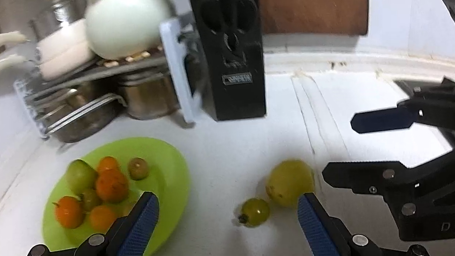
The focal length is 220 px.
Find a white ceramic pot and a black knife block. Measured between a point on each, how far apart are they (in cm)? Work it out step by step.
White ceramic pot: pixel (128, 4), depth ~ 24.7 cm
Black knife block: pixel (227, 19), depth ~ 25.6 cm
Offset in the image plane ~ 14.0 cm
Depth offset = 25.6 - 24.7 = 0.9 cm
Total distance = sqrt(offset in the image plane**2 + depth offset**2) = sqrt(14.0**2 + 0.9**2) = 14.0 cm
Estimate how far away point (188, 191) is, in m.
0.24
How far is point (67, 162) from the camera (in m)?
0.34
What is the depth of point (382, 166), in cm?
10.0
